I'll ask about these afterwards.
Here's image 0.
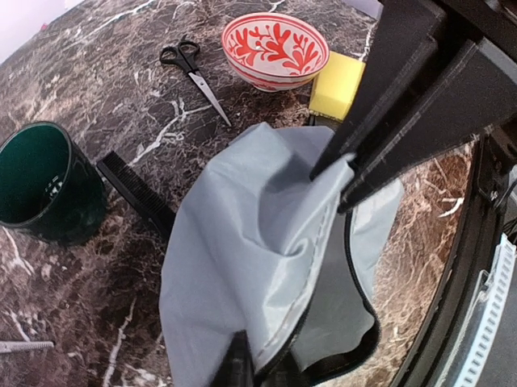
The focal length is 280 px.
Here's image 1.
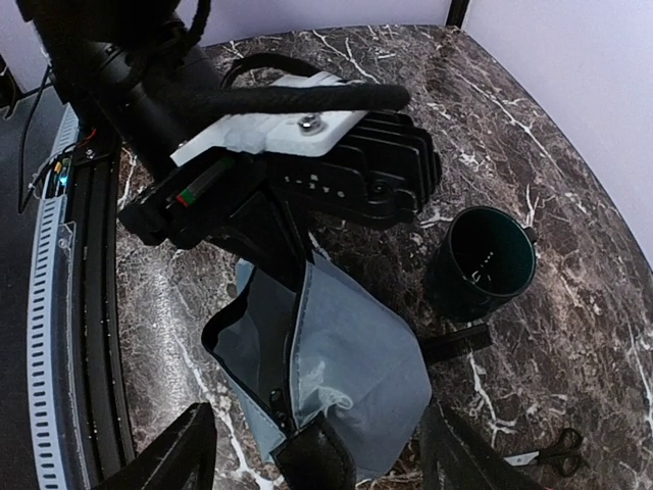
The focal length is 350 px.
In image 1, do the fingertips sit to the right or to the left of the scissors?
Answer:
Left
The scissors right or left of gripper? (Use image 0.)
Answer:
Left
